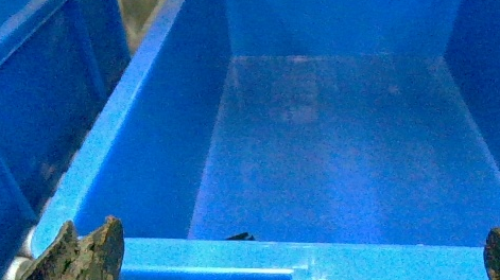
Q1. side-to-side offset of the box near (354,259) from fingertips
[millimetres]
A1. Right: 25 mm.

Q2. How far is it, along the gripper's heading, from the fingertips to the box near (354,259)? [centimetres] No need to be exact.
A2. 4 cm.

